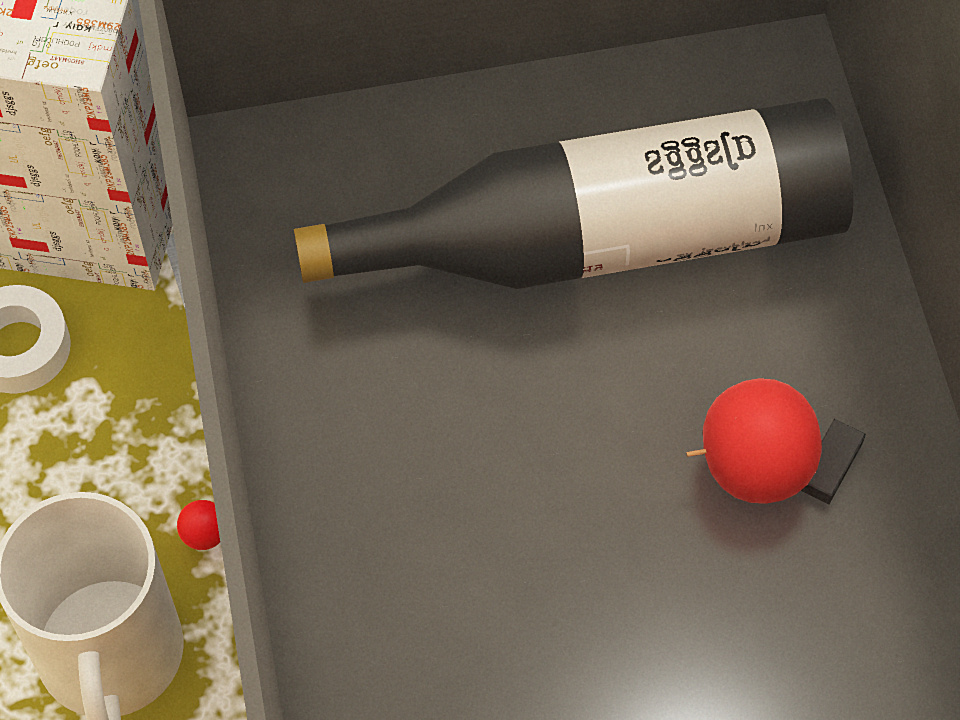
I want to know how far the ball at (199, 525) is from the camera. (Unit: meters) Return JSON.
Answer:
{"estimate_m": 1.158}
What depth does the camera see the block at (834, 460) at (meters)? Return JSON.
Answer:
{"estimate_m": 1.184}
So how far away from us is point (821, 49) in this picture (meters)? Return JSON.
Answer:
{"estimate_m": 1.325}
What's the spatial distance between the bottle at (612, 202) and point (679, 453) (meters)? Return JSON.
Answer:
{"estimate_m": 0.140}
